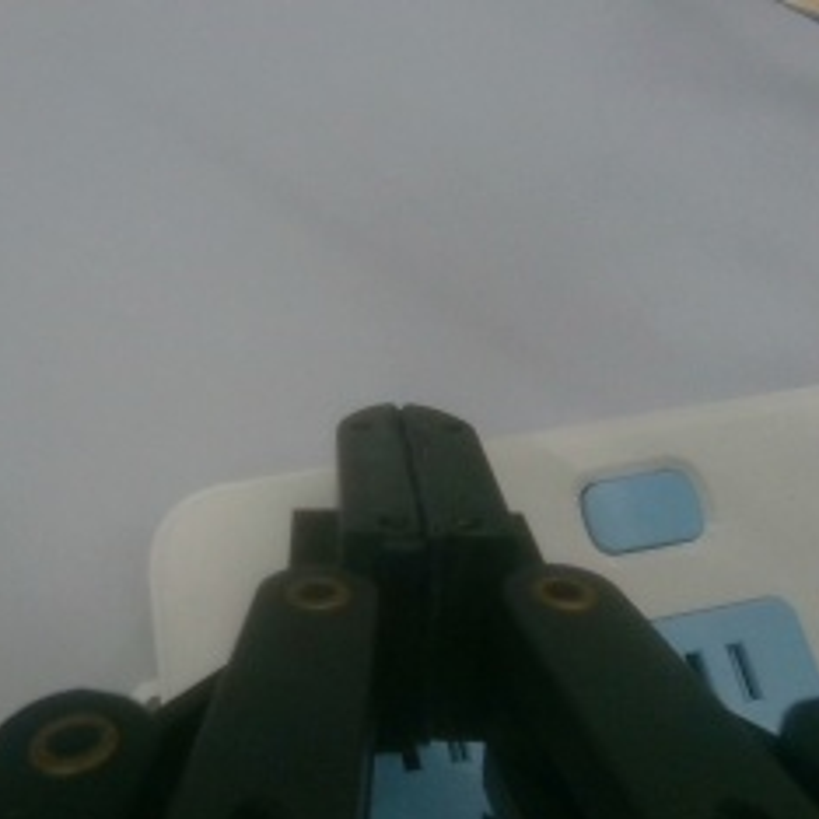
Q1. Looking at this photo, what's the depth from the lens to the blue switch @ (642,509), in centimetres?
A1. 11.5 centimetres

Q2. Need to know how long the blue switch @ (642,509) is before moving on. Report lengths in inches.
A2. 0.7 inches

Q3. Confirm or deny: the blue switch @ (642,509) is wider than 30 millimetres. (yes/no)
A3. No

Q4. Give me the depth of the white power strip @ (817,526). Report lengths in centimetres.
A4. 11.5 centimetres

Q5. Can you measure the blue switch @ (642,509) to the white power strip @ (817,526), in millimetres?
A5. 27 millimetres

